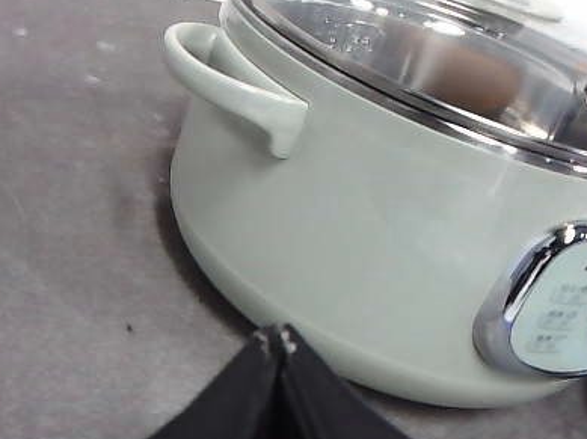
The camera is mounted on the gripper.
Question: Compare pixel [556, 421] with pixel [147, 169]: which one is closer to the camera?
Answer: pixel [556, 421]

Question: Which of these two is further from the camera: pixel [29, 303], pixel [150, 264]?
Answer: pixel [150, 264]

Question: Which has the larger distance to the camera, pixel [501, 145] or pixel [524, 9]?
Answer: pixel [524, 9]

